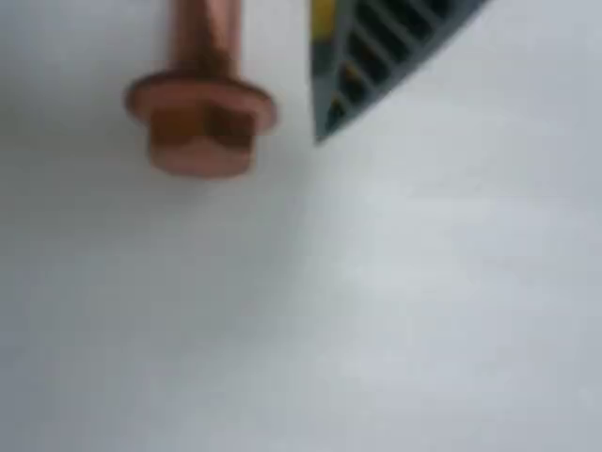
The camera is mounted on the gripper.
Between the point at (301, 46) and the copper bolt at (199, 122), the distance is 51 mm.
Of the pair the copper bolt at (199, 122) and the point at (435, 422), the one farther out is the point at (435, 422).
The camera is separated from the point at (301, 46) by 140 mm.
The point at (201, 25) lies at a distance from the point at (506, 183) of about 103 mm.
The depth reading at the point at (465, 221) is 135 mm.
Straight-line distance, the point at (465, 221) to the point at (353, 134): 45 mm.
